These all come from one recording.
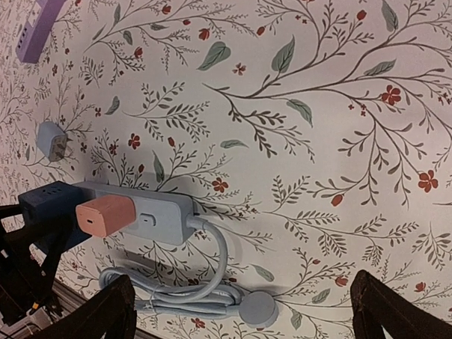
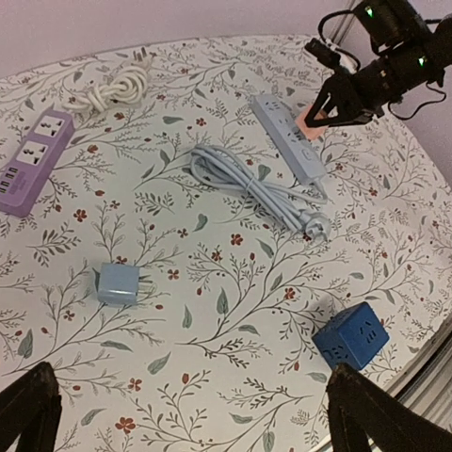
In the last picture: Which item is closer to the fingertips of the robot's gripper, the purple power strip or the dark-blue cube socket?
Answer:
dark-blue cube socket
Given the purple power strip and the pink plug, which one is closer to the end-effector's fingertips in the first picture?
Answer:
pink plug
